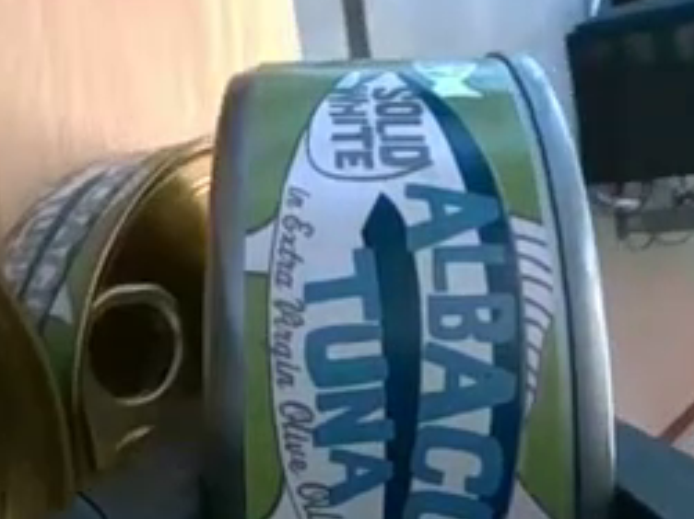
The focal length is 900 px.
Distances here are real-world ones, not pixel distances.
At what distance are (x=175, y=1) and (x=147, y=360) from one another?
0.275 feet

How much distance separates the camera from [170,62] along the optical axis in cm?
17.9

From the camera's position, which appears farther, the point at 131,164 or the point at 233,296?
the point at 131,164

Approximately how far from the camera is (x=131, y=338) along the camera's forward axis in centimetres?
13.1

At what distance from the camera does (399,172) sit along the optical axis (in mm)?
82

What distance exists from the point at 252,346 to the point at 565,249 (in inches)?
1.13

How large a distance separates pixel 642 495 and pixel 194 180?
0.09m

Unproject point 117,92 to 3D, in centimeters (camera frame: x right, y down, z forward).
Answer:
(-4.4, -3.2, 16.8)

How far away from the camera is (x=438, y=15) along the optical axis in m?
2.11

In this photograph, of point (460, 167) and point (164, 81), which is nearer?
point (460, 167)

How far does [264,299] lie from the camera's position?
0.08 m

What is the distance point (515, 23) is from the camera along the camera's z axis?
244.0 centimetres

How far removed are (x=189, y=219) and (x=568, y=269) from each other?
0.07 m

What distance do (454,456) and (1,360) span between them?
0.06 m

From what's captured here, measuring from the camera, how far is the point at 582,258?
80 mm

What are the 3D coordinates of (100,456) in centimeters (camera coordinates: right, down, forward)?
(-3.4, 2.7, 12.1)

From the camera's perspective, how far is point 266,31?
0.668 feet

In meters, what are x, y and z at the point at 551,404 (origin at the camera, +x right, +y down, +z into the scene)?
(0.017, 0.012, 0.076)

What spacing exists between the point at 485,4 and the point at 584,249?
2.33 meters

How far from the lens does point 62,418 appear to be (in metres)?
0.12

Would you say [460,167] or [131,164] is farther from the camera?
[131,164]

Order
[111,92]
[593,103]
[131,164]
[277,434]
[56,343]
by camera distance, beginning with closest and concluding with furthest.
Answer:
[277,434] → [56,343] → [131,164] → [111,92] → [593,103]

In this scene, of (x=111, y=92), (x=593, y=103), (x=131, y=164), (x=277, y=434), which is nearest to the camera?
(x=277, y=434)
